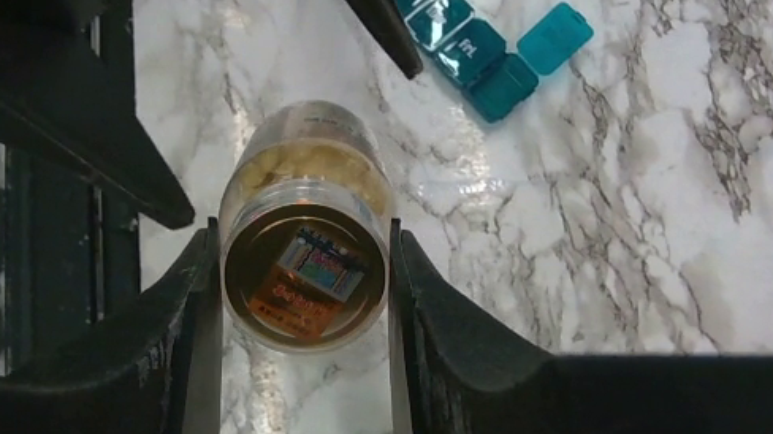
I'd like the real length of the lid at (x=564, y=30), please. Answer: approx. 1.6 in
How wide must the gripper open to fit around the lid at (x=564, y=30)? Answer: approx. 1.0 in
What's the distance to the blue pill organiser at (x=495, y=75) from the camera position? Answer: approx. 15.0 in
